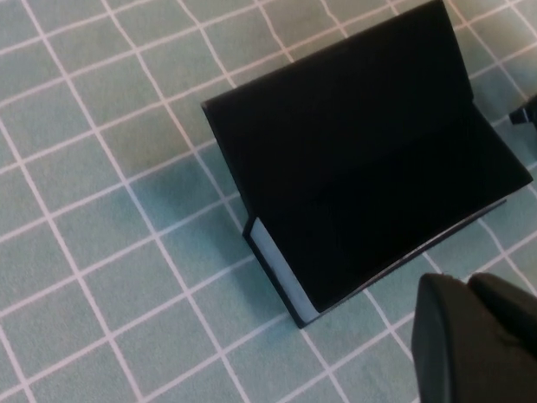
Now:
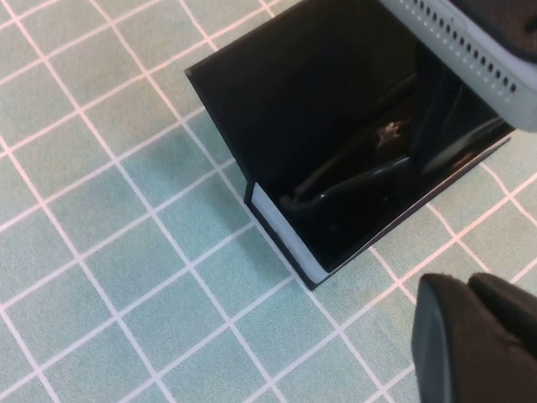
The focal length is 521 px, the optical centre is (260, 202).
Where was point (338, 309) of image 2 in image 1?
[329, 350]
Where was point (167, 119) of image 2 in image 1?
[180, 147]
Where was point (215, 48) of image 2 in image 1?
[233, 84]
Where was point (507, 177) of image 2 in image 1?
[503, 235]
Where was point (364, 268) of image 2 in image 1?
[358, 311]
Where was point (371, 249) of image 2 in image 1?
[366, 292]
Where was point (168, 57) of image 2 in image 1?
[186, 88]
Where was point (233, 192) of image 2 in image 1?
[237, 225]
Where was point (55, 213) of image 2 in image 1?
[60, 228]
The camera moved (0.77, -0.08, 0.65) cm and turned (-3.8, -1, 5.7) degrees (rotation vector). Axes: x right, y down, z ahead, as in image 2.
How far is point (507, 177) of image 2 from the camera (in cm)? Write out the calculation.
In image 1: (503, 235)
Lens distortion: small
Corrected for the turn = (503, 235) rotated by (3.8, 1, -5.7) degrees = (514, 176)
Disparity in x = 514 − 507 = 7 px, too small to triangulate
Depth ≈ 33.0 cm
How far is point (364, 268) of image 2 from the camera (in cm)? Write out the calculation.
In image 1: (358, 311)
Lens distortion: small
Corrected for the turn = (358, 311) rotated by (3.8, 1, -5.7) degrees = (375, 265)
Disparity in x = 375 − 364 = 11 px
Pixels from centre = 375 − 260 = 115 px
Depth = (focal length × move right − pixels from centre × move ahead) / disparity = (521 × 0.77 − 115 × 0.65) / 11 = (401.17 − 74.75) / 11 = 326.42 / 11 = 29.7 cm
